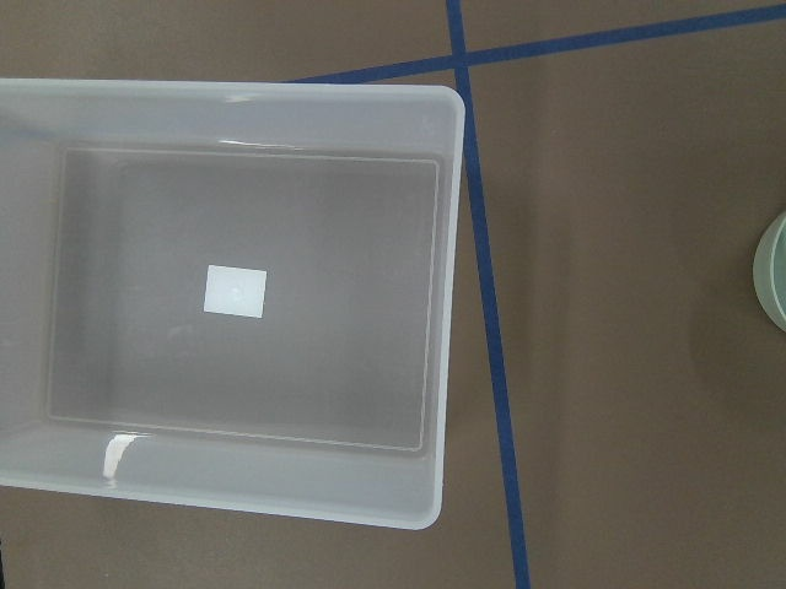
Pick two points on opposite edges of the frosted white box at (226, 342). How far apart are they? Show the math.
True size ≈ 24.0 cm
Endpoints: (224, 506), (231, 83)
Size in pixels = √((231 - 224)² + (506 - 83)²) = 423 px
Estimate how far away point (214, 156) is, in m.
0.426
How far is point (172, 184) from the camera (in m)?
0.429
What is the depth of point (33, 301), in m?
0.433
